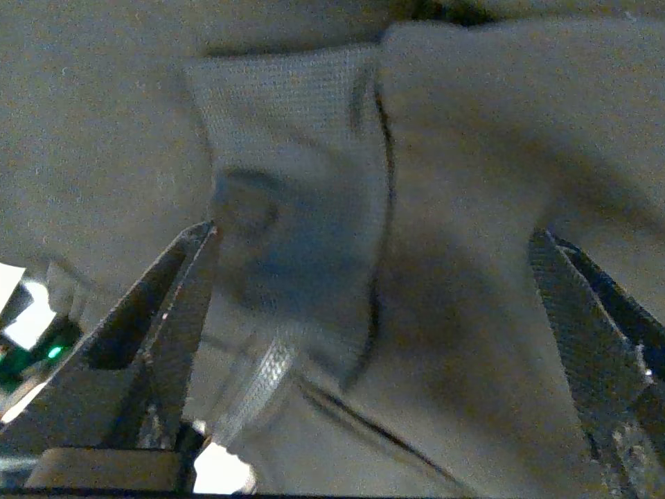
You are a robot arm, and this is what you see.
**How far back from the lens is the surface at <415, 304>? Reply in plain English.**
135 millimetres from the camera.

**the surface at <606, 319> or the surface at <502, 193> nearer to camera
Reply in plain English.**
The surface at <606, 319> is the nearer one.

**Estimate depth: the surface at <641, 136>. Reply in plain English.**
About 101 millimetres from the camera.

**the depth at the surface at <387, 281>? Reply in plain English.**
Estimated at 135 millimetres.

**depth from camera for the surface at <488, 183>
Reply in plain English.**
That's 112 millimetres.

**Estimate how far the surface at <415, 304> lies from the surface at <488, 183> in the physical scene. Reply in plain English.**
My estimate is 43 millimetres.

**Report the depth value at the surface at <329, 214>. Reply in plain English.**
The surface at <329, 214> sits about 130 millimetres away.

